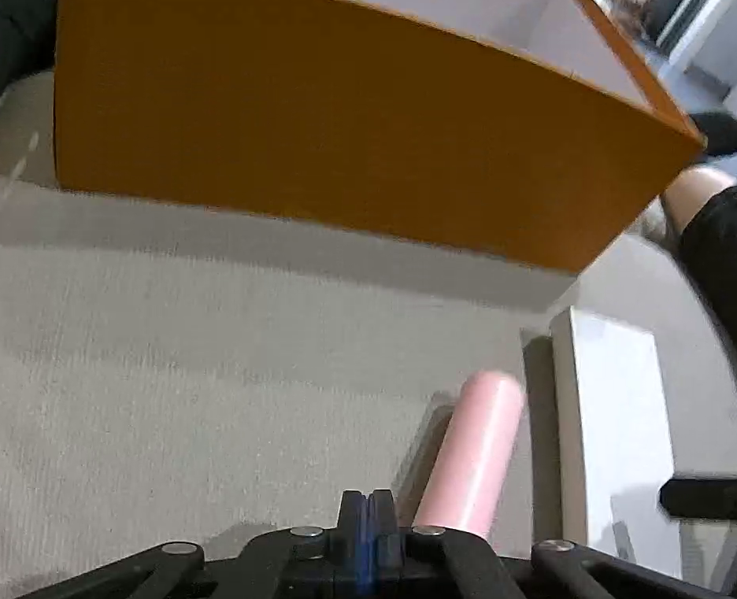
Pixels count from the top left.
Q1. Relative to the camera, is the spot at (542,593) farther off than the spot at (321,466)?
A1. No.

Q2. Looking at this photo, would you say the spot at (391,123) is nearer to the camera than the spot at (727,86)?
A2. Yes.

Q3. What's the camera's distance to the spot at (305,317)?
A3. Approx. 24.7 centimetres.

